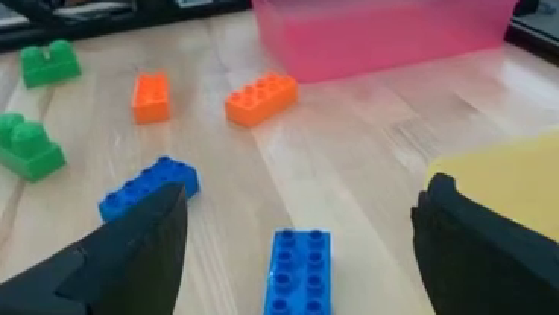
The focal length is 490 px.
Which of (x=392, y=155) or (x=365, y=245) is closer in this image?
(x=365, y=245)

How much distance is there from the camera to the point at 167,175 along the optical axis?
1.099 feet

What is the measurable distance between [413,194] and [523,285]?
0.871 feet

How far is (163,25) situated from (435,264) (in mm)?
635

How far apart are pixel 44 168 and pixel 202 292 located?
0.186 meters

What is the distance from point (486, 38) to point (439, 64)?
6.1 cm

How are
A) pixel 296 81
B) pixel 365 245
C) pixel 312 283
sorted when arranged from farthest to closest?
pixel 296 81, pixel 365 245, pixel 312 283

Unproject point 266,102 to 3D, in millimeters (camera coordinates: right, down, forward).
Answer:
(-11, -47, 421)

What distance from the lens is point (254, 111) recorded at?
414 mm

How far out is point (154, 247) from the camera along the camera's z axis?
0.265 feet

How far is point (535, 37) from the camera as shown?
486 millimetres

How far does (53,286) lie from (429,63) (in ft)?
1.577

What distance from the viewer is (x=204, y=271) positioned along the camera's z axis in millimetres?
286

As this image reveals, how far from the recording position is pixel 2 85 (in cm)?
53.3

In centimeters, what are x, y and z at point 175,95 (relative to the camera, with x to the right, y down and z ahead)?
(-10.3, -6.2, 48.0)

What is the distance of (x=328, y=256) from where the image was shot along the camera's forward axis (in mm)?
266

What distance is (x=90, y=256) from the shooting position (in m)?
0.070

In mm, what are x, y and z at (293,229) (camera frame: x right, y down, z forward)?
(8, 44, 311)

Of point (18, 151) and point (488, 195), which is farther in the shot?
point (18, 151)

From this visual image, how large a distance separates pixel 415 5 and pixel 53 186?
0.351m

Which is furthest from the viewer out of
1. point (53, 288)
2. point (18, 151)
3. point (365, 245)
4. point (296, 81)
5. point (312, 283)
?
point (296, 81)

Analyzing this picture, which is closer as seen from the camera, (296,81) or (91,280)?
(91,280)

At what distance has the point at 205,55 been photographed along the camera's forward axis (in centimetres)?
55.7
